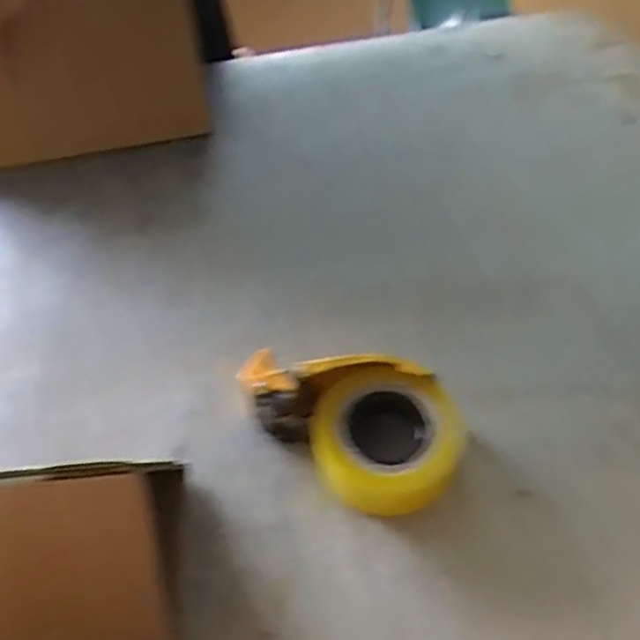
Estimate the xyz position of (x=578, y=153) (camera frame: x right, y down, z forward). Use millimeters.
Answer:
(335, -215, 874)

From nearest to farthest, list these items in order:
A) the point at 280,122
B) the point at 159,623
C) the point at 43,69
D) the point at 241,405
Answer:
1. the point at 159,623
2. the point at 241,405
3. the point at 43,69
4. the point at 280,122

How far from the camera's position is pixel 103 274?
2.472 feet

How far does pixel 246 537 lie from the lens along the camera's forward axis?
0.56m

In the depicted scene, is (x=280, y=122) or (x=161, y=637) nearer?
(x=161, y=637)

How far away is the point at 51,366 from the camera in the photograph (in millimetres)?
672

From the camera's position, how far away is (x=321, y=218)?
34.98 inches

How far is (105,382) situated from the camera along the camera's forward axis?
0.66 metres

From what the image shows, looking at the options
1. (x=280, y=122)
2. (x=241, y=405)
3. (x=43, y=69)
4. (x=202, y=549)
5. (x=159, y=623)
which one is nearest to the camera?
(x=159, y=623)

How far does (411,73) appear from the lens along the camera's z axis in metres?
0.97

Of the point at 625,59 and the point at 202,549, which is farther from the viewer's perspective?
the point at 625,59

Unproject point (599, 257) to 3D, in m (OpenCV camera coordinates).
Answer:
(0.309, -0.069, 0.745)

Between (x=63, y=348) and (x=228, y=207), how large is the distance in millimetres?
254

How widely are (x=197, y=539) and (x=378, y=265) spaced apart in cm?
44.8

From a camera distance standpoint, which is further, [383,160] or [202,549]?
[383,160]

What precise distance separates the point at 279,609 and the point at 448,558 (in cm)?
14.0

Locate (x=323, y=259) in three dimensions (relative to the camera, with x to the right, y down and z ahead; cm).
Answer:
(0.5, -7.7, 85.7)

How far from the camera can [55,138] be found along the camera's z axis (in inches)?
41.08

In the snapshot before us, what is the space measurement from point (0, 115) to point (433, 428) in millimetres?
758

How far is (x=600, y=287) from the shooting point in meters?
0.70

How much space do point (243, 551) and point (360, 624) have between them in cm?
10.9

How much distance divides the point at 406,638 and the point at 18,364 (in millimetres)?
448

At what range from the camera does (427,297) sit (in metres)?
0.67
